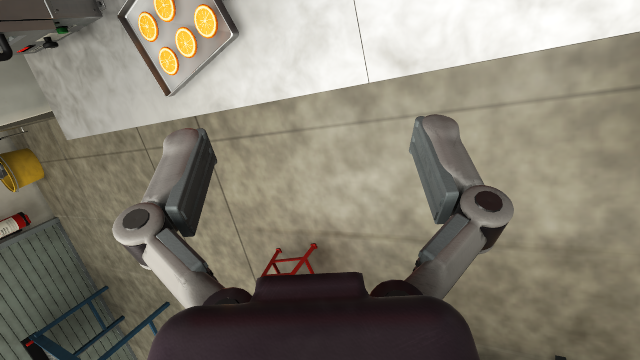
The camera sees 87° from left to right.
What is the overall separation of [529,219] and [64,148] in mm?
3424

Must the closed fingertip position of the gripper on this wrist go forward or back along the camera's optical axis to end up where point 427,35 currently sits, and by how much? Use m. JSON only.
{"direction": "forward", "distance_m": 0.367}

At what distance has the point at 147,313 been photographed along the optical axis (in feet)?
11.60

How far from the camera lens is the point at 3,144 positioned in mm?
3296

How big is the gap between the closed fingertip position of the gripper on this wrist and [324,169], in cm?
157.3

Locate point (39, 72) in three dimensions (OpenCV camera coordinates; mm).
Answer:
(-849, -326, 1024)

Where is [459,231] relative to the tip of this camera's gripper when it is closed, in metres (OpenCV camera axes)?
(0.037, 0.028, -0.036)

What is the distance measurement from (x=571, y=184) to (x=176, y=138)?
1.45 meters

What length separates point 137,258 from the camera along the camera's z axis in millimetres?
92

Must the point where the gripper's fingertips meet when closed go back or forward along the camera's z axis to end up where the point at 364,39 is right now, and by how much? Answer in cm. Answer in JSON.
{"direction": "forward", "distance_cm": 41.1}

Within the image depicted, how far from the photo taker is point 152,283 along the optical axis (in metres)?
3.18

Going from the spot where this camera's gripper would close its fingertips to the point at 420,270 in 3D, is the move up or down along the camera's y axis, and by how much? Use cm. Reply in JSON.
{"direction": "down", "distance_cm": 3.6}

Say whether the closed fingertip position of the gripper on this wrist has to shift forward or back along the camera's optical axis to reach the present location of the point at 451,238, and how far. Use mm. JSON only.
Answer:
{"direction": "back", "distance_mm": 38}

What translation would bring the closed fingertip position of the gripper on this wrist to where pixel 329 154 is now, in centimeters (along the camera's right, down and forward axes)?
(4.9, -10.9, 152.2)

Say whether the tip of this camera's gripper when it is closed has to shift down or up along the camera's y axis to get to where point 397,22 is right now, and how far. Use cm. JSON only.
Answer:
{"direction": "up", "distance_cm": 21.7}

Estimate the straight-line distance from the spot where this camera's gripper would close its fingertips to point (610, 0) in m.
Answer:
0.47

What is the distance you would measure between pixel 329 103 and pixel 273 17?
95.0cm

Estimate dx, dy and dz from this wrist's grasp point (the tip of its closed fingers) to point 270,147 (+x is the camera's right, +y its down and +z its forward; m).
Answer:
(-0.260, -0.158, 1.681)

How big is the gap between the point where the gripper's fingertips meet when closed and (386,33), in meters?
0.46

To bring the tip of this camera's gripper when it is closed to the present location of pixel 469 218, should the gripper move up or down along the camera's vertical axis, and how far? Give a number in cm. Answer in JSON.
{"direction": "down", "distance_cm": 2.5}
